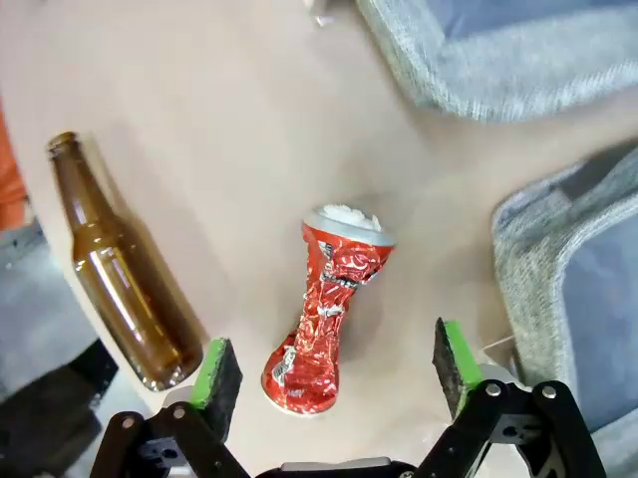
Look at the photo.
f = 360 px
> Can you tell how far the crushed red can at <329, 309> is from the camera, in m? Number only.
0.182
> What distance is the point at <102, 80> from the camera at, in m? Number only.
0.213
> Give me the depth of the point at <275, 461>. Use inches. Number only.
11.6
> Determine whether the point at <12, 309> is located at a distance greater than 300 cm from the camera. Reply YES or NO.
NO
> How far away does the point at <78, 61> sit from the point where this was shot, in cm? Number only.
21.1
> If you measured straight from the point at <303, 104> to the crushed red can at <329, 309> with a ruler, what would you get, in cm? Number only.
11.6
